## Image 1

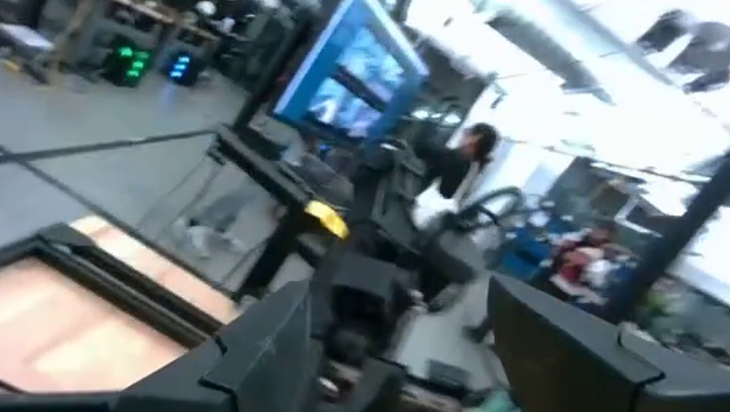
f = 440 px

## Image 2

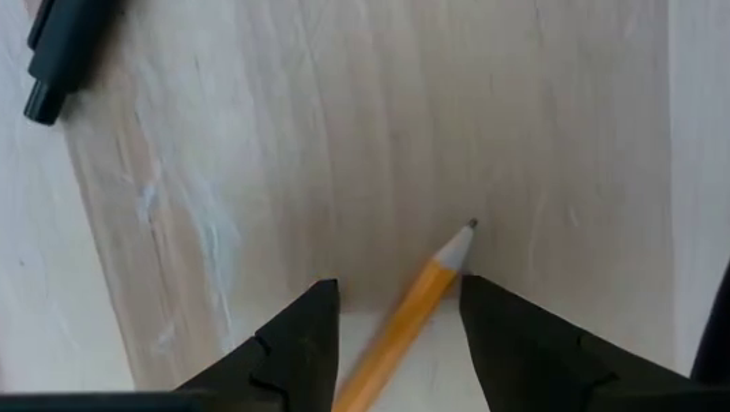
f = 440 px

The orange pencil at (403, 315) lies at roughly 0.1 m from the camera.
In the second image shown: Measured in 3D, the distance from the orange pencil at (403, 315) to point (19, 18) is 0.1 m.
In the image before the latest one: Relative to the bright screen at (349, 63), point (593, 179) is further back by 3.1 m.
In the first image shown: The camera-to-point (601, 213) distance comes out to 4.4 m.
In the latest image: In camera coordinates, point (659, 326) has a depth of 0.1 m.
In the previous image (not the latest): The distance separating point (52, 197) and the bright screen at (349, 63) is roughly 1.8 m.
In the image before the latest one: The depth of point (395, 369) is 0.3 m.
